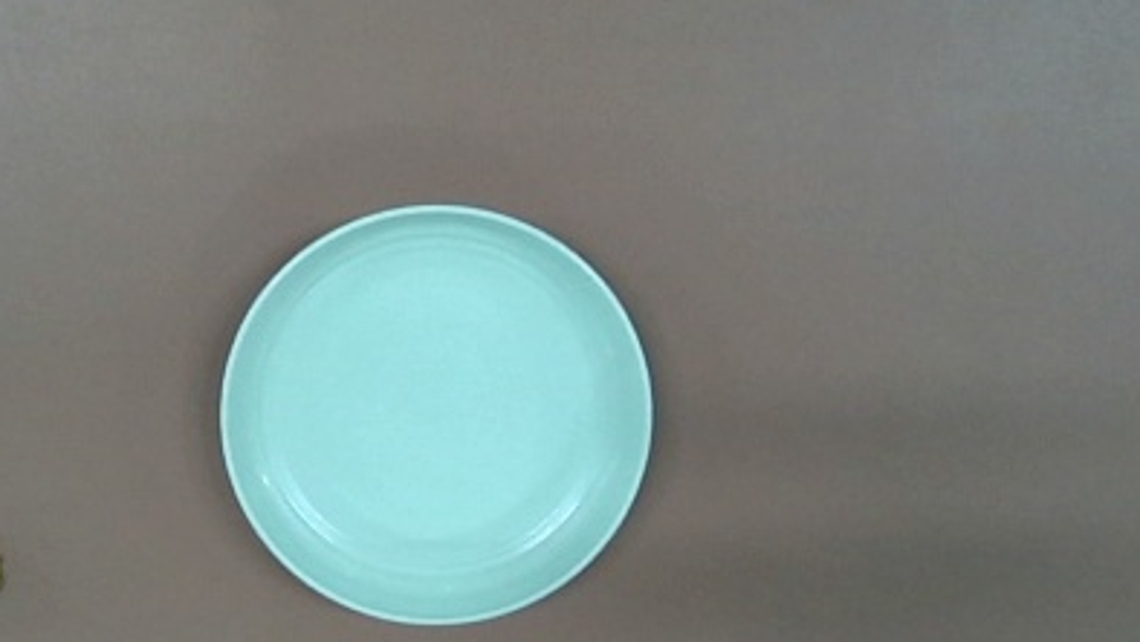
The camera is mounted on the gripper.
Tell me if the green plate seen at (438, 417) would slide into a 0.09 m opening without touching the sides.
no
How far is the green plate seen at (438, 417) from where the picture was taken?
21.1 in
